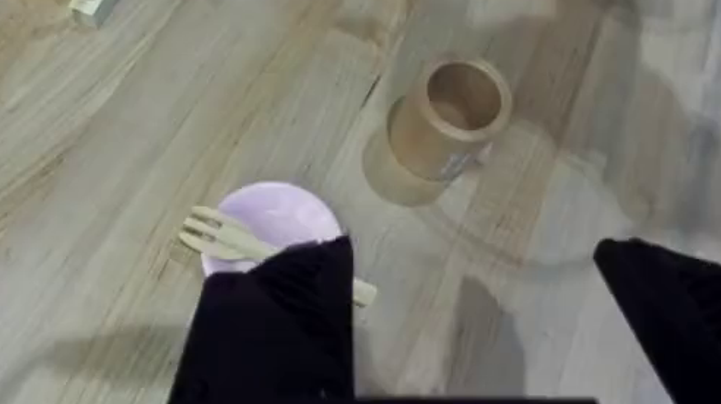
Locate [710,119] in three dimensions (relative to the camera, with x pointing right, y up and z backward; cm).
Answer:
(26.8, 6.3, -41.3)

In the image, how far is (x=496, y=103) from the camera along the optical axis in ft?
1.034

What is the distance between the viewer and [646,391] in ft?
1.078

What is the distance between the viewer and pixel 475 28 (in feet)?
1.300

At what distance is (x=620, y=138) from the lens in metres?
0.390

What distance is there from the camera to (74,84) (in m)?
0.319

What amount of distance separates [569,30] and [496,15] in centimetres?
6.0

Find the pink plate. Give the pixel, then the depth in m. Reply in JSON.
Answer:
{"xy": [274, 217], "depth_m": 0.313}

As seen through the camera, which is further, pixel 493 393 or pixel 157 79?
pixel 157 79

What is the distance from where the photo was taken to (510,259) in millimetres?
340

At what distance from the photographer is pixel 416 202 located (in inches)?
13.38

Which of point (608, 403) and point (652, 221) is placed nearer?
point (608, 403)

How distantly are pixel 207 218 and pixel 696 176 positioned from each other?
345 millimetres

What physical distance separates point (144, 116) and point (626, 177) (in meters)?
0.325

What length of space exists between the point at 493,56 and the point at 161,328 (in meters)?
0.288

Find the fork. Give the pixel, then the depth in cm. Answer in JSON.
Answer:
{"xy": [230, 240], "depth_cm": 28.8}

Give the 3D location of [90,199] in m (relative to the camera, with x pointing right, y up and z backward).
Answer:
(-0.152, 0.001, -0.299)

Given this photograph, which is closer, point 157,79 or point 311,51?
point 157,79

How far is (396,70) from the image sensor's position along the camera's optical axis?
0.370 m
